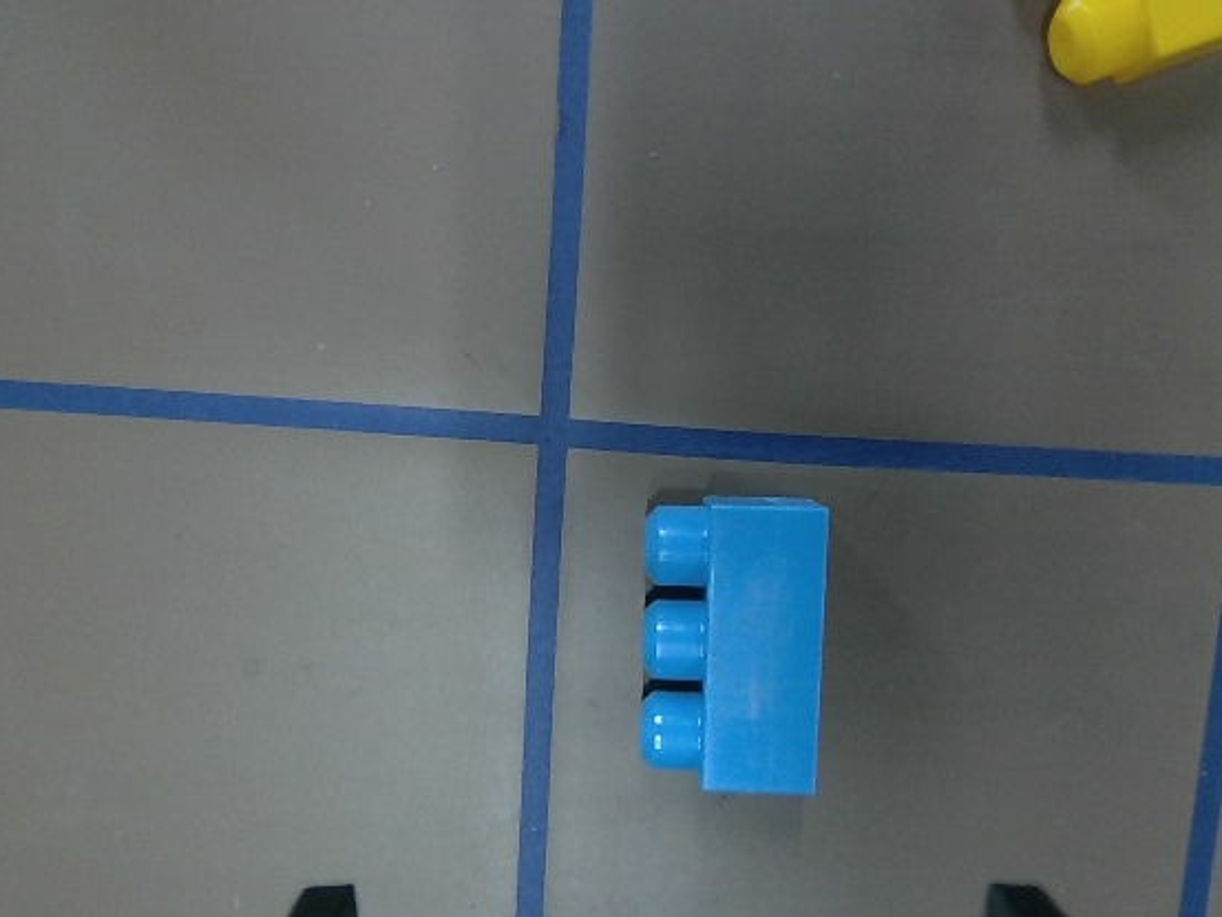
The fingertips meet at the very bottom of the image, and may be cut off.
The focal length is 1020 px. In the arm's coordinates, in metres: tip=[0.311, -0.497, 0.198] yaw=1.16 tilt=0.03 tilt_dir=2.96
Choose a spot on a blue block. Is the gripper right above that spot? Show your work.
Blue block: at (736, 672)
Spot straight below the gripper: (643, 661)
Gap right in the picture ≈ 0.029 m
Gap up in the picture ≈ -0.002 m
Picture right, in the arm's axes = (cos(yaw), sin(yaw)) = (cos(1.16), sin(1.16)) = (0.399, 0.917)
Picture up, in the arm's axes = (-sin(yaw), cos(yaw)) = (-0.917, 0.399)
Move = gap right * picture right + gap up * picture up = 0.029 * (0.399, 0.917) + (-0.002) * (-0.917, 0.399) = (0.013, 0.026) m
Target = tip + move = (0.311, -0.497) + (0.013, 0.026) = (0.324, -0.471) m
Length of the move = sqrt(0.013^2 + 0.026^2) = 0.029 m
Lined up (within 0.02 m)? 0.029 >= 0.02, so no
